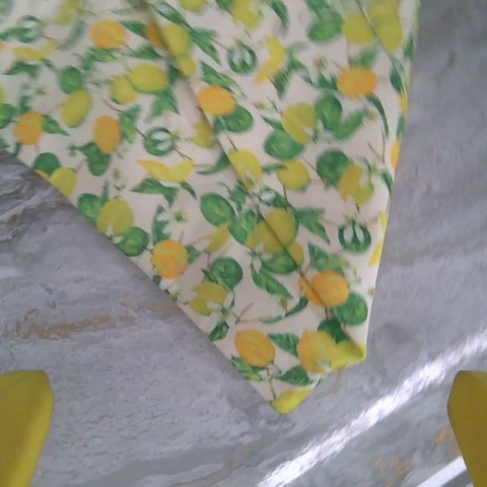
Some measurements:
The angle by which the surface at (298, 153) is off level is 4°.
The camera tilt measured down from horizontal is 84°.
